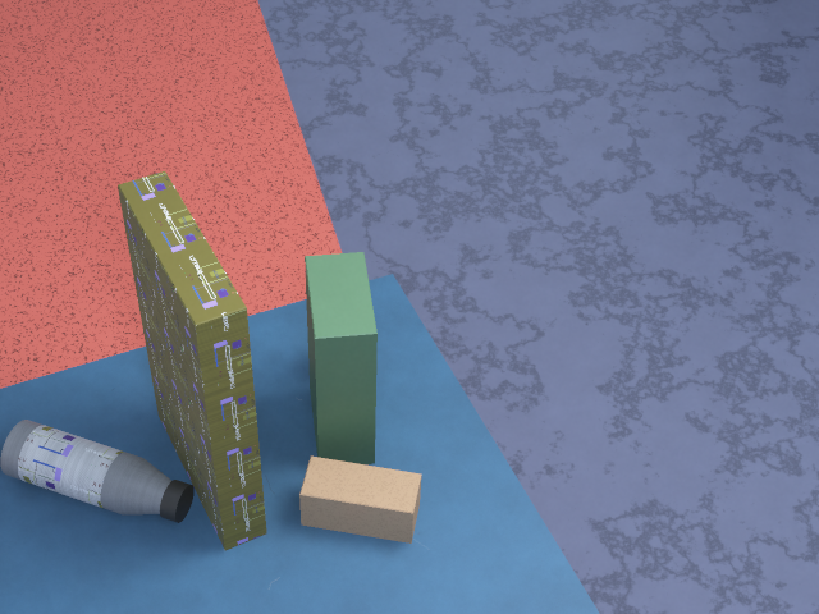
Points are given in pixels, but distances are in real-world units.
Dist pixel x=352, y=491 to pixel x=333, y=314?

137mm

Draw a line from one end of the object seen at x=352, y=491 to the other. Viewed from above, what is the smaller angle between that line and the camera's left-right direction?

10 deg

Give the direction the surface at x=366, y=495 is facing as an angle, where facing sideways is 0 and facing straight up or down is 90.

90 deg

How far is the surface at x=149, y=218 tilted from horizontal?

0 deg

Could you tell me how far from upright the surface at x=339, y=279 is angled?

90 deg

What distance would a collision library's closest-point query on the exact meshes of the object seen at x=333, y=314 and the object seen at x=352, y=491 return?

18mm

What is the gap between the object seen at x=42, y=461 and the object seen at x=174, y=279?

4mm

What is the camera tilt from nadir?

43 deg

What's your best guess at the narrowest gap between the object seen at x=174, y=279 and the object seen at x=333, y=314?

61mm

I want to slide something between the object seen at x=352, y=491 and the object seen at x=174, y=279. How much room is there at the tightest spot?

27mm

